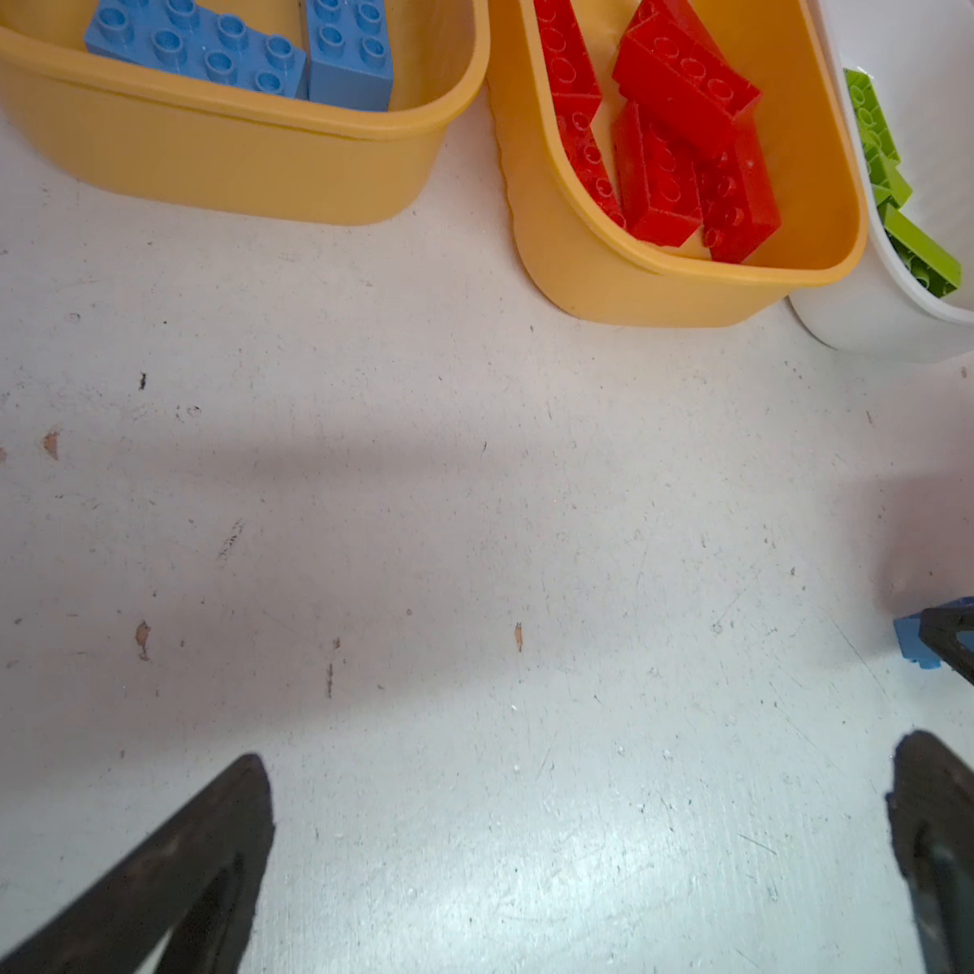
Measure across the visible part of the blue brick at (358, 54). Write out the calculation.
True size ≈ 3.1 cm
Edges: (309, 57), (390, 53)
Size in pixels = √((390 - 309)² + (57 - 53)²) = 81 px
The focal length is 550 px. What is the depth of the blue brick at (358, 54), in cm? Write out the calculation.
Depth = focal length × true size / size in pixels = 550 × 3.1 / 81 = 21.0 cm
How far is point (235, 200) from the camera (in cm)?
19.2
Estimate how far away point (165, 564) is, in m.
0.174
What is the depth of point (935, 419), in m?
0.344
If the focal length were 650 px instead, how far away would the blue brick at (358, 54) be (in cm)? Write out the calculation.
Depth = focal length × true size / size in pixels = 650 × 3.1 / 81 = 24.9 cm
